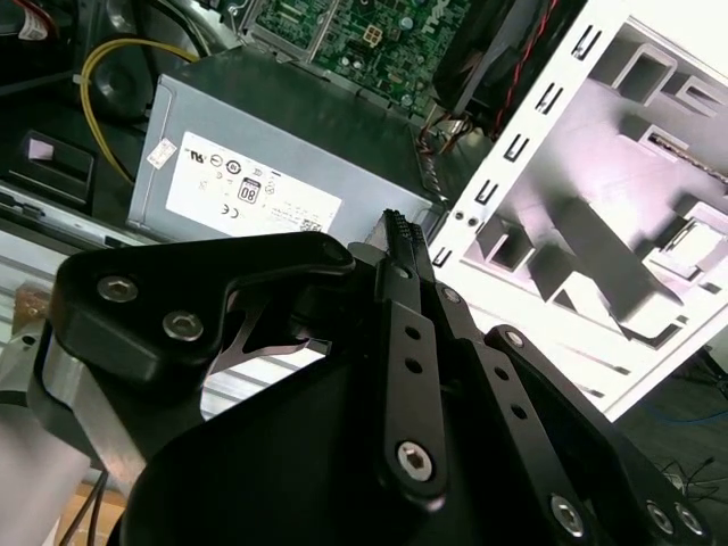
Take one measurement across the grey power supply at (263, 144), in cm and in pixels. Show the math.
Physical size ≈ 15.0 cm
Endpoints: (146, 143), (413, 147)
Size in pixels = √((413 − 146)² + (147 − 143)²) = 267 px
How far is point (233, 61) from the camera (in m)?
0.255
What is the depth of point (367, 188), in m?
0.213
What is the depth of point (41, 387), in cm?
8.2
